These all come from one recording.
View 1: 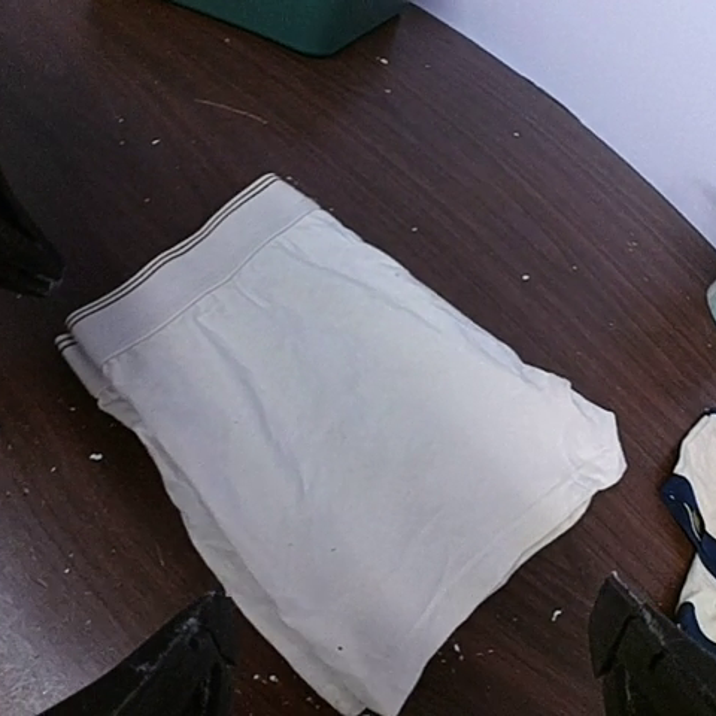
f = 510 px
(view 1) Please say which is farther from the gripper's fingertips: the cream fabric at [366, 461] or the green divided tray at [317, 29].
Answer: the green divided tray
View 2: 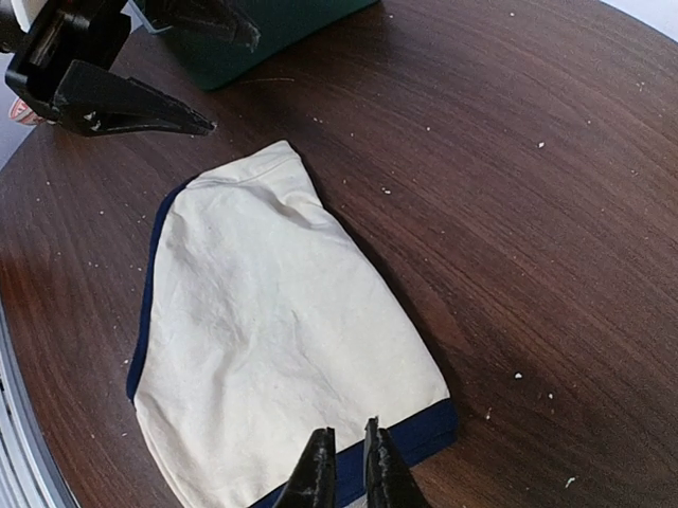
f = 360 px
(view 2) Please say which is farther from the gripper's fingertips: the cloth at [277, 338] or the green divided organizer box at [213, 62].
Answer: the green divided organizer box
